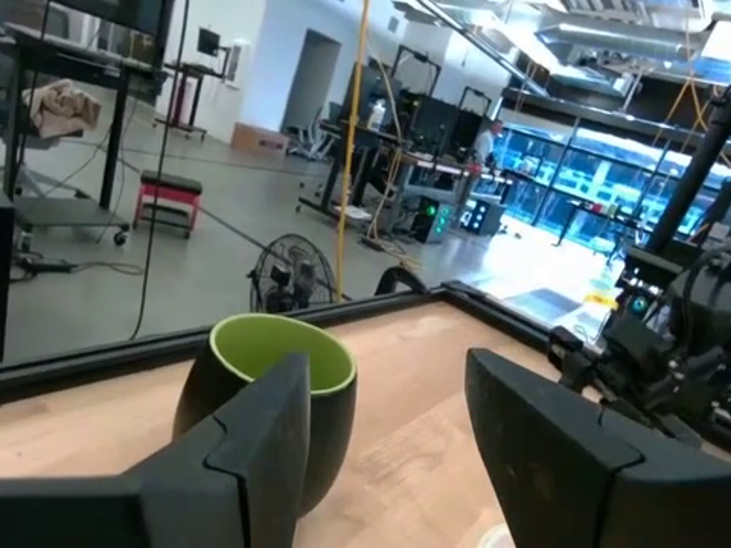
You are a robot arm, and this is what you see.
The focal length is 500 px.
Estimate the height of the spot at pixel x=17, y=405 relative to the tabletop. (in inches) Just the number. 0.0
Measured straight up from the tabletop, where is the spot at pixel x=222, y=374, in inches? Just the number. 4.0
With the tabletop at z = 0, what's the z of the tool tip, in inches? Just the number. 7.6
